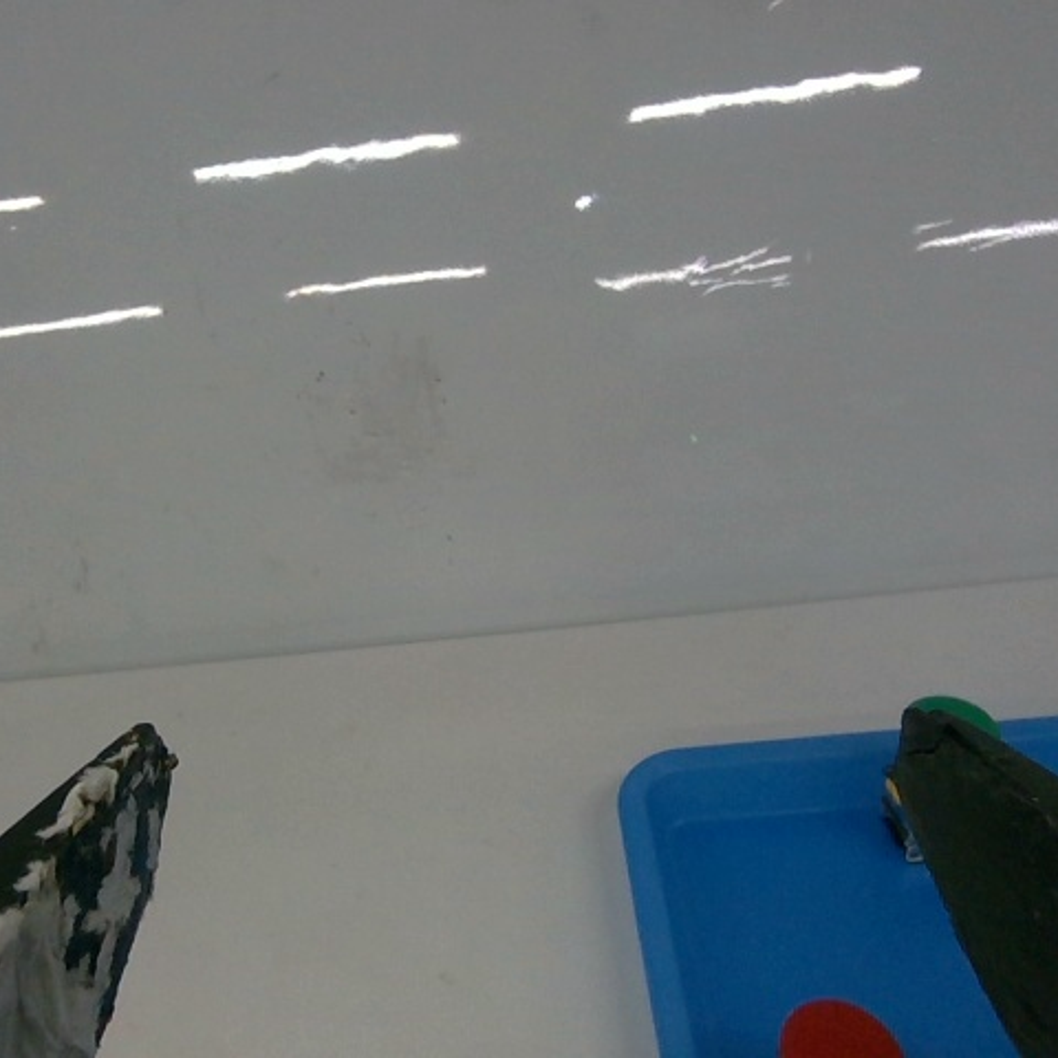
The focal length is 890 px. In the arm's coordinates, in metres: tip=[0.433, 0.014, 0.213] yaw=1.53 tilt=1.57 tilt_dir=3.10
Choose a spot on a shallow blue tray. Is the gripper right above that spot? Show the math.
Shallow blue tray: pixel (765, 836)
Where the gripper would land: below the picture
Gap right in the picture ≈ 0.099 m
Gap up in the picture ≈ 0.223 m
Picture right, in the arm's axes = (cos(yaw), sin(yaw)) = (cos(1.53), sin(1.53)) = (0.041, 0.999)
Picture up, in the arm's axes = (-sin(yaw), cos(yaw)) = (-0.999, 0.041)
Move = gap right · picture right + gap up · picture up = 0.099 · (0.041, 0.999) + 0.223 · (-0.999, 0.041) = (-0.219, 0.108) m
Goal = tip + move = (0.433, 0.014) + (-0.219, 0.108) = (0.214, 0.122) m
Length of the move = √((-0.219)² + 0.108²) = 0.244 m
Lined up (within 0.02 m)? 0.244 ≥ 0.02, so no
